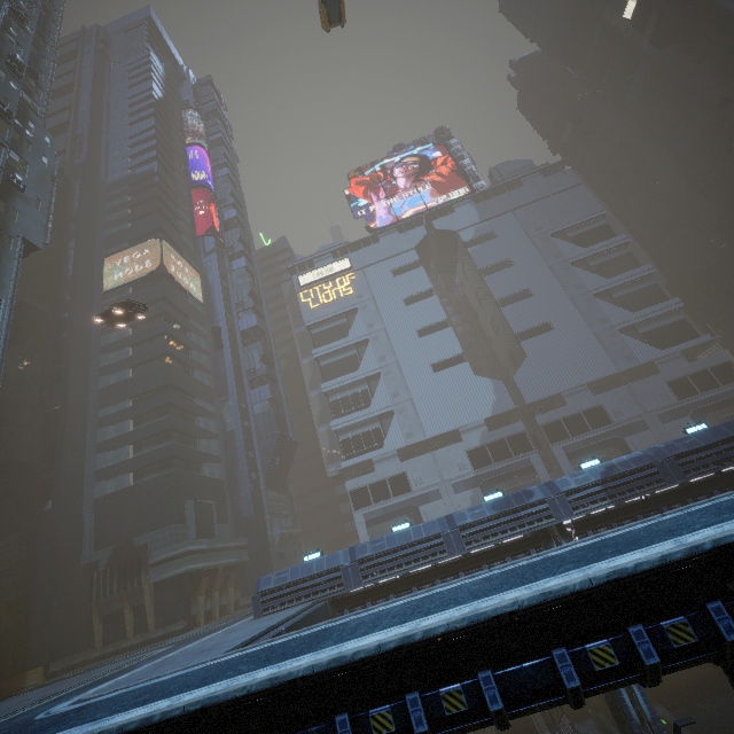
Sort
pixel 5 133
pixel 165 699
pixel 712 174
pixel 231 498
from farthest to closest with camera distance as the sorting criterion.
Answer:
pixel 712 174 > pixel 231 498 > pixel 5 133 > pixel 165 699

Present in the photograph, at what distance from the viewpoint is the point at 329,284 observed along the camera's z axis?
61.2m

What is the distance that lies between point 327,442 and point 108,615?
29.7 m

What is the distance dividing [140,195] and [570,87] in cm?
7438

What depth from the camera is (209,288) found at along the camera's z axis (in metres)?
55.8

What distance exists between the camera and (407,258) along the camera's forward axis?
197 ft

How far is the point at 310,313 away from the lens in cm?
5978

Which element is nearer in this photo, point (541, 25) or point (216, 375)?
point (216, 375)

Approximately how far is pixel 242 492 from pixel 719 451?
41.2 metres

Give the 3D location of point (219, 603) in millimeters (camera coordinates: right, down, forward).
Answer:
(-13829, 22223, 34438)

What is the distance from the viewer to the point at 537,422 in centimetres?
4628

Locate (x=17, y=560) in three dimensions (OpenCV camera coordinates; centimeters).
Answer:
(-2929, 1621, 3078)

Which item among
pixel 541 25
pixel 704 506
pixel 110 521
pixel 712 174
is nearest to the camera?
pixel 704 506

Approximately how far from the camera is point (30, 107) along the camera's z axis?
33.7 meters

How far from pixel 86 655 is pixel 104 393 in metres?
23.8

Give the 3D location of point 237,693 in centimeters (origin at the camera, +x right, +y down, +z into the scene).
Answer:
(-230, 581, 654)

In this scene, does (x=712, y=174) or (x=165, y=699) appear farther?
(x=712, y=174)

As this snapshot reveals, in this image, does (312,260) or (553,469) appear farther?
(312,260)

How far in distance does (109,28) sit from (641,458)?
119904 mm

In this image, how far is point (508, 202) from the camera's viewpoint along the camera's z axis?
198 feet

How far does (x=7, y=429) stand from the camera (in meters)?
33.1

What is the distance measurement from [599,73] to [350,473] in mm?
72224

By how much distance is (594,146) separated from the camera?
61000 millimetres
